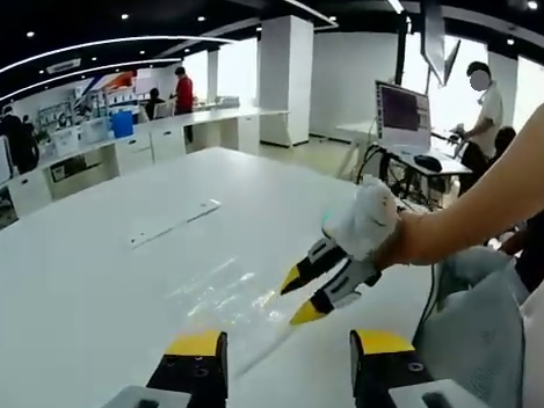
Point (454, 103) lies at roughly 2.78 m from the camera.
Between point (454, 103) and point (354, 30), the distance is 2.49 m.
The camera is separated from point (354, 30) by 3.82 m.
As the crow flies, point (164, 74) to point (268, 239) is 7.26 m.
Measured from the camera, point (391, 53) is 3.55 m away.
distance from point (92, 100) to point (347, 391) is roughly 6.82 m
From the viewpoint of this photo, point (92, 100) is 4.43 m away.
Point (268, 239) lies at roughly 0.56 m from the camera.
